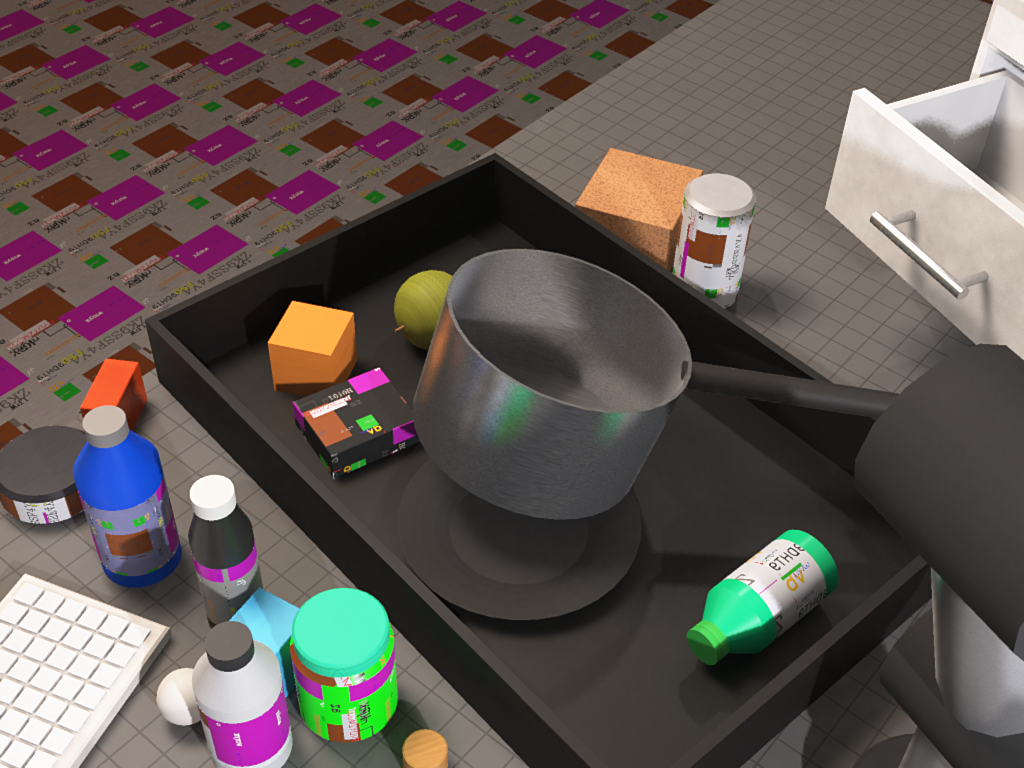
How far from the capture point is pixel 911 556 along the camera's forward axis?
3.443 feet

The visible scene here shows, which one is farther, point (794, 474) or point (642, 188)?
point (642, 188)

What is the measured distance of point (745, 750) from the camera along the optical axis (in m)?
0.899

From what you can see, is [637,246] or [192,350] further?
[637,246]

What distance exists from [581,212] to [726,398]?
0.758 ft

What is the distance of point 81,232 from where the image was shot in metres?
2.289

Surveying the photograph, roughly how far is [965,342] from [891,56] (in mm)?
530

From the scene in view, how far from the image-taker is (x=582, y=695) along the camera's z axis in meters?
0.949

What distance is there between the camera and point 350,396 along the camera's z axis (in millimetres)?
1123

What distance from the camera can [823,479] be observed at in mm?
1107

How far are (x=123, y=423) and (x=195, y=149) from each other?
1.660 metres

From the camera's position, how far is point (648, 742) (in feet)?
3.029

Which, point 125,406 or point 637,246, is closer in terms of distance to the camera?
point 125,406

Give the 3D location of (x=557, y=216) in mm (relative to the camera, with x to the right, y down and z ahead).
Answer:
(44, -164, 1269)

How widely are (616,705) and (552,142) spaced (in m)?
0.727

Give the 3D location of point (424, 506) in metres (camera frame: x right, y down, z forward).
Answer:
(-0.071, 0.100, 1.059)

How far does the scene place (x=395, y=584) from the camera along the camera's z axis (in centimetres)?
94.8
